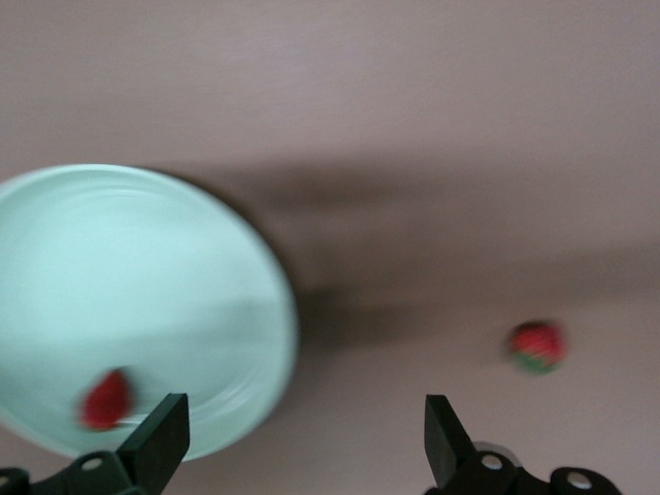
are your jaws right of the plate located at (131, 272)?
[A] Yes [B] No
A
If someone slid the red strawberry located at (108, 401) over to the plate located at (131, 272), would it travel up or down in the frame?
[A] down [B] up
B
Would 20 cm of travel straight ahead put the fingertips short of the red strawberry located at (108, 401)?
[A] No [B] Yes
A
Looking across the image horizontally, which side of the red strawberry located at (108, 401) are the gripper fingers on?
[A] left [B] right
B
